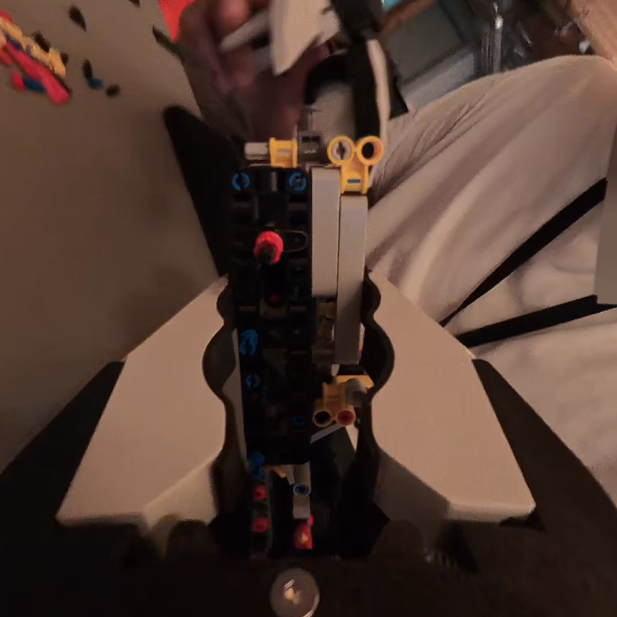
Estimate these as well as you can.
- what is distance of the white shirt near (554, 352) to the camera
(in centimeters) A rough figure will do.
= 33
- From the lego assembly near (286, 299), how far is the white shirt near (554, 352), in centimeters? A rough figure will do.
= 29
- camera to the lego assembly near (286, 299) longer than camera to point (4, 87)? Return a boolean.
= false
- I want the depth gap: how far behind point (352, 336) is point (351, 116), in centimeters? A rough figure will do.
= 10
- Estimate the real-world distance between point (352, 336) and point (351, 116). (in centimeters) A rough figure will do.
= 16
